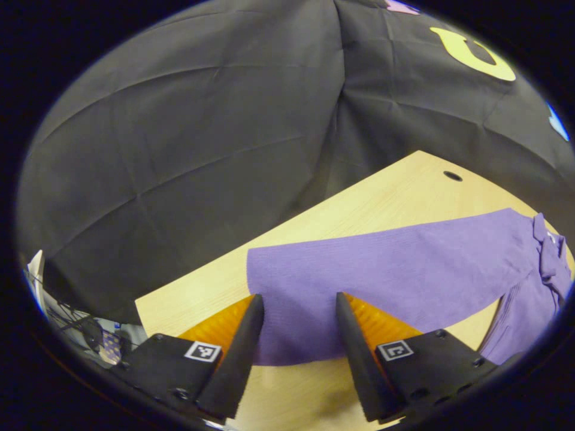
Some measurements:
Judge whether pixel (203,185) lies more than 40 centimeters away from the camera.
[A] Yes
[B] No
[A]
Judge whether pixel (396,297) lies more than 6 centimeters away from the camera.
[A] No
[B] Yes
[B]
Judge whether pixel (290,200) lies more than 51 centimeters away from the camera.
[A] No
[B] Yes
[B]
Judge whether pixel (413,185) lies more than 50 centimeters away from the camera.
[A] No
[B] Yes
[A]
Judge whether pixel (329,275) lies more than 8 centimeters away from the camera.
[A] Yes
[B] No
[A]
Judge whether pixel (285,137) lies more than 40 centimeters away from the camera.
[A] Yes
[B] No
[A]
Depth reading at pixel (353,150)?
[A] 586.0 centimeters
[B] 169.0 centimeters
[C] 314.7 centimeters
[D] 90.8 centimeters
[D]
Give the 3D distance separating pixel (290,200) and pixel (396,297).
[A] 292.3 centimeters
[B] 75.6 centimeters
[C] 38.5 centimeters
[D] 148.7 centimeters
[B]
